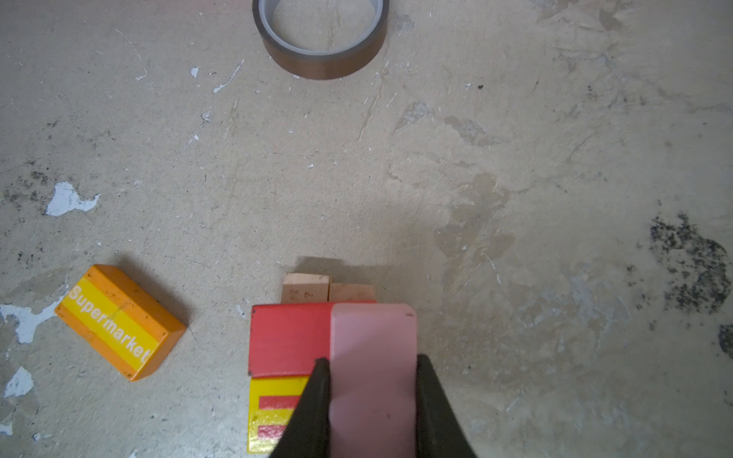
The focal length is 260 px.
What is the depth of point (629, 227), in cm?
16.1
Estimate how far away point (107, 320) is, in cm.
13.4
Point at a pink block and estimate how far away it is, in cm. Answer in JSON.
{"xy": [372, 329], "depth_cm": 8.8}
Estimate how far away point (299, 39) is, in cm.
18.6
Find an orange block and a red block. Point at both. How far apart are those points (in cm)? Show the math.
Orange block: at (113, 313), depth ≈ 13.5 cm
Red block: at (288, 328), depth ≈ 12.0 cm
Difference in the image plane ≈ 9.7 cm
Depth difference = 13.5 − 12.0 = 1.5 cm
Total distance = √(difference in the image plane² + depth difference²) = √(9.7² + 1.5²) = 9.8 cm
